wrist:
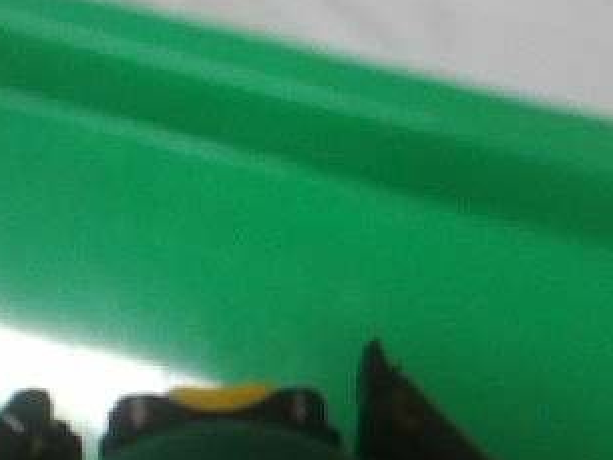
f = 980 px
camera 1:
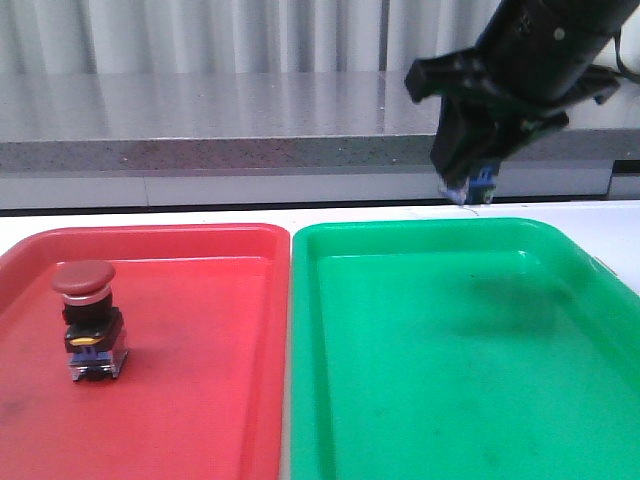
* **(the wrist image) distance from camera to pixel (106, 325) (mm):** 237
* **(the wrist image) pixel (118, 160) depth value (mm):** 246
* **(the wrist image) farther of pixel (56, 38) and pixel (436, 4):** pixel (436, 4)
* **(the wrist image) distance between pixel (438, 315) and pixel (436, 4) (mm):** 80
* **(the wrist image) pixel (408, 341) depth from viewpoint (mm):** 238
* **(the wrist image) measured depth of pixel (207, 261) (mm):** 241
